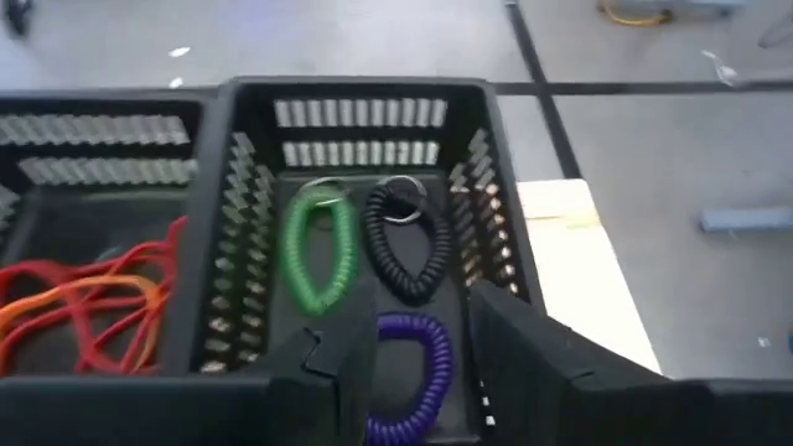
How far should you strafe to line up with the purple coil at <400, 326>?
0.7 cm to the left

Looking at the gripper, is the black coil at <392, 200> off to its left or its right?
left

What's the camera's distance to the purple coil at <400, 326>?
16.4 cm

wrist cam: the purple coil at <400, 326> above or below the jaws' center line, how far
4.1 cm down

How far is the black coil at <392, 200> beyond where the jaws currently end, along the gripper axis?
8.8 cm

